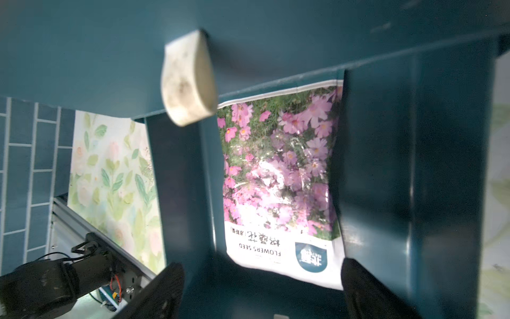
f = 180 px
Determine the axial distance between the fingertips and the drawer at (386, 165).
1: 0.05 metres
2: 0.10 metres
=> 1: 0.05 metres
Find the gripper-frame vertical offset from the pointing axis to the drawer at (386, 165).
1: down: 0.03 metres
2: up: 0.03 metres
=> 2: up: 0.03 metres
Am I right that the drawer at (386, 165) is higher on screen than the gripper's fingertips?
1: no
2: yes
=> 2: yes
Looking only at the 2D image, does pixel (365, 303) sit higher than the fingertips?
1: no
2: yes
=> 1: no
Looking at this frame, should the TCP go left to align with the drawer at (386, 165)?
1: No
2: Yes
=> 1: No
